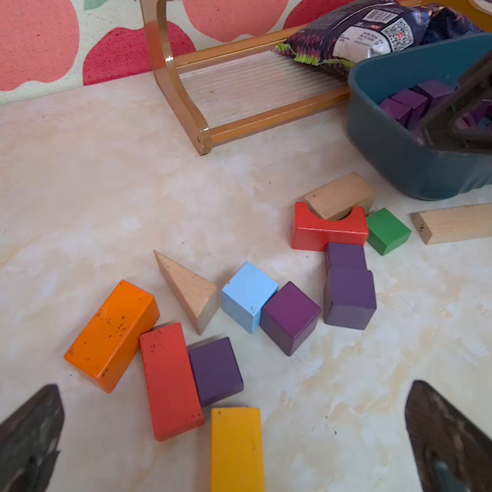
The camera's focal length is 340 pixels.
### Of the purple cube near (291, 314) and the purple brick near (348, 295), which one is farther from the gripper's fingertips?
The purple brick

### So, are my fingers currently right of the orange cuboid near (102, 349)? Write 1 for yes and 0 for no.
1

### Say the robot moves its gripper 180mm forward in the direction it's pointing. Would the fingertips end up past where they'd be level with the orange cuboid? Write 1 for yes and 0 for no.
1

